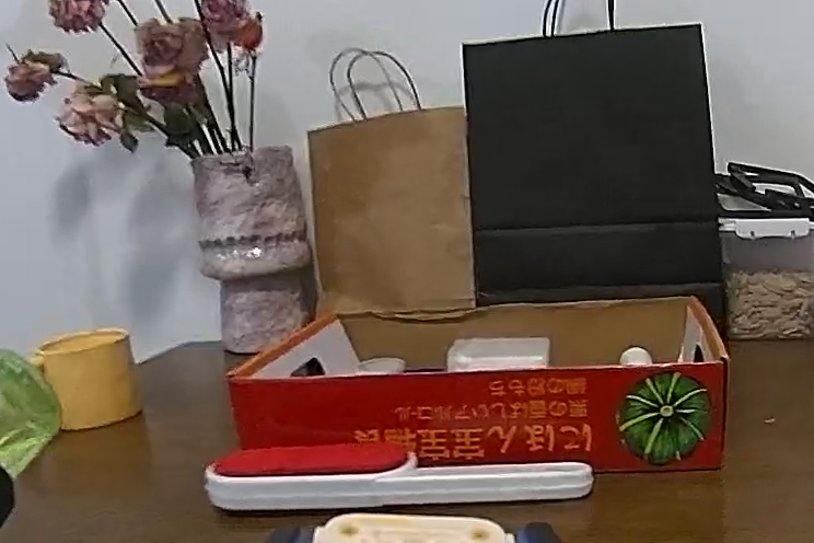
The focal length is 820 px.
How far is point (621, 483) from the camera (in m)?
0.48
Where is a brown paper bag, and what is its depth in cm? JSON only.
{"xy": [390, 175], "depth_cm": 91.7}
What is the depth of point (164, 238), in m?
1.10
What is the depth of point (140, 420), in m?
0.72
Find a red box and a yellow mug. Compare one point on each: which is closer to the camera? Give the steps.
Red box: at (603, 413), depth ~ 49.0 cm
Yellow mug: at (92, 373), depth ~ 70.5 cm
Depths: 49.0 < 70.5
Closer to the camera: red box
